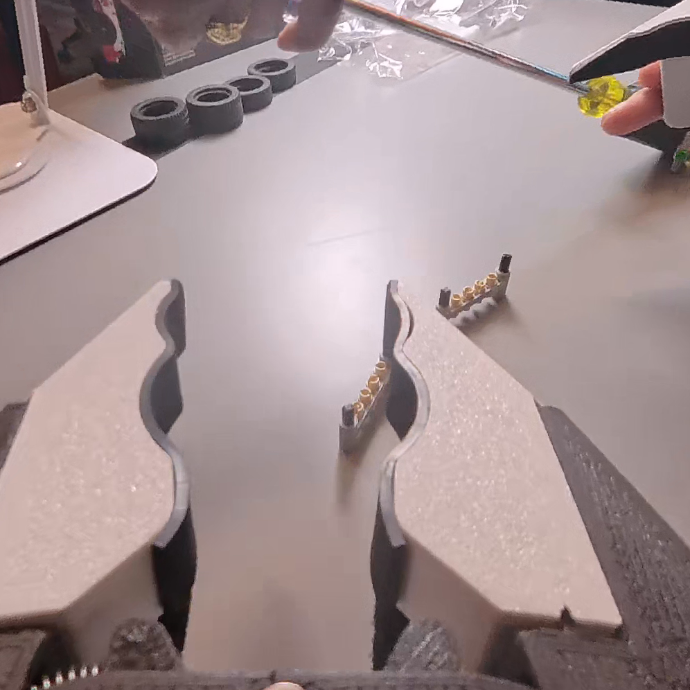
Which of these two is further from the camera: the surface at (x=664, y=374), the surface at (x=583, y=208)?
the surface at (x=583, y=208)

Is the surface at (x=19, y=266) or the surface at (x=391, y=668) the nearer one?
the surface at (x=391, y=668)

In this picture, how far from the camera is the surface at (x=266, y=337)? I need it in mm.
273 millimetres

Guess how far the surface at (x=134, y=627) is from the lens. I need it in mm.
58 millimetres

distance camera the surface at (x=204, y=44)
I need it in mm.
523 millimetres

